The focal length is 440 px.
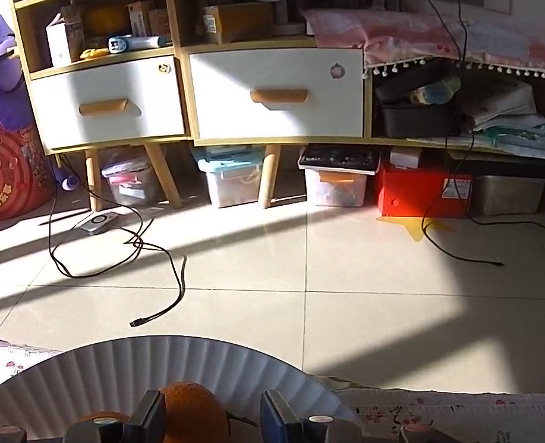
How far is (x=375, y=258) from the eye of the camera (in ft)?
2.936

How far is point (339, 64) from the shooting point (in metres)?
0.870

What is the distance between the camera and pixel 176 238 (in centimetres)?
97.7

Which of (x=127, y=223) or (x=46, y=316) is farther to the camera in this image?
(x=127, y=223)

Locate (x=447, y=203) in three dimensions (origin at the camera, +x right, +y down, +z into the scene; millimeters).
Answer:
(420, -55, 1006)

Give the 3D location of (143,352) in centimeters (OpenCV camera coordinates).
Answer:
(-6.2, 6.2, 20.0)

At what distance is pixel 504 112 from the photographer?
91.0 cm

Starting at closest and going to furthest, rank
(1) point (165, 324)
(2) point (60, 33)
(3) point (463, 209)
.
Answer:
(1) point (165, 324), (2) point (60, 33), (3) point (463, 209)

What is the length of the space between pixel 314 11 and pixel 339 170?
1.218ft

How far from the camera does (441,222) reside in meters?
1.009

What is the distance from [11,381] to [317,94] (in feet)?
2.743

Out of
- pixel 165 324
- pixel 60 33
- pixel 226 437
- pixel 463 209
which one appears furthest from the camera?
pixel 463 209

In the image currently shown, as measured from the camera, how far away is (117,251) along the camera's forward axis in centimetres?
94.1

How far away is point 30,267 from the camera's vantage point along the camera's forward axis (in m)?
0.904

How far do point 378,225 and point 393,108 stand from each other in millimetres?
269

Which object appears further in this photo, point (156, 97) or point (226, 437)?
point (156, 97)

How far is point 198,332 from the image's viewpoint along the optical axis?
72.1cm

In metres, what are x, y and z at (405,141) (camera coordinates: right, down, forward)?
(0.294, -0.182, 0.939)

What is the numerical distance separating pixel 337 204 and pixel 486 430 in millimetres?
888

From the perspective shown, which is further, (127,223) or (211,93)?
(127,223)

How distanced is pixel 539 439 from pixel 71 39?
107.5cm

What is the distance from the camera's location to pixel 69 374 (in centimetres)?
18.9

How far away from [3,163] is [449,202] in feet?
3.811
